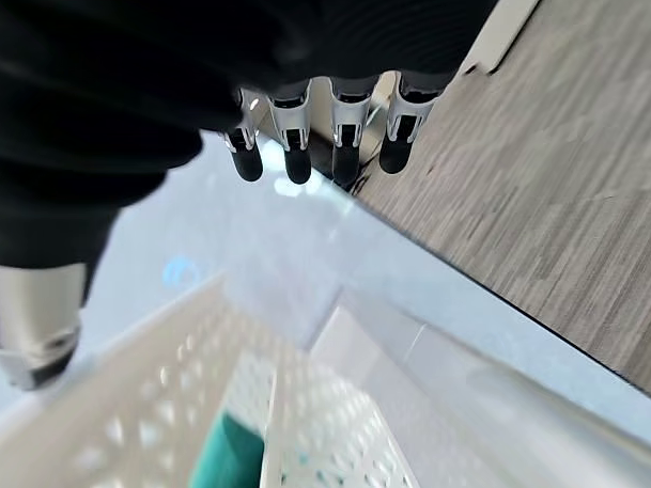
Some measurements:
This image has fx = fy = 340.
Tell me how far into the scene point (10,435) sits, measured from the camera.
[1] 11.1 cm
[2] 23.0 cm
1
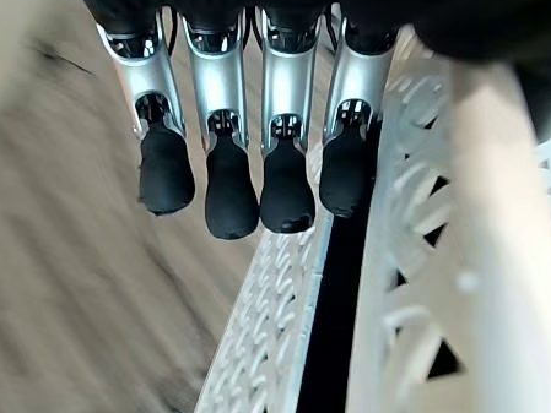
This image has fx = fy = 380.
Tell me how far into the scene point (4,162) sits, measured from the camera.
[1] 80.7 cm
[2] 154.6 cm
1
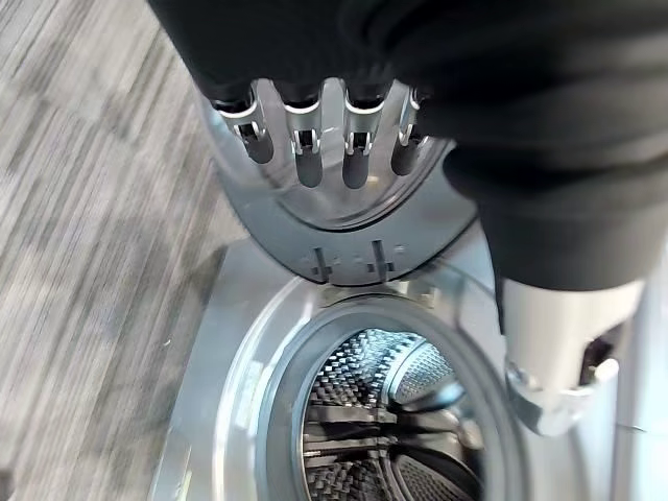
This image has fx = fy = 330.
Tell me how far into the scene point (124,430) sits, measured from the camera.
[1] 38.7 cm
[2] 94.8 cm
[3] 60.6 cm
3
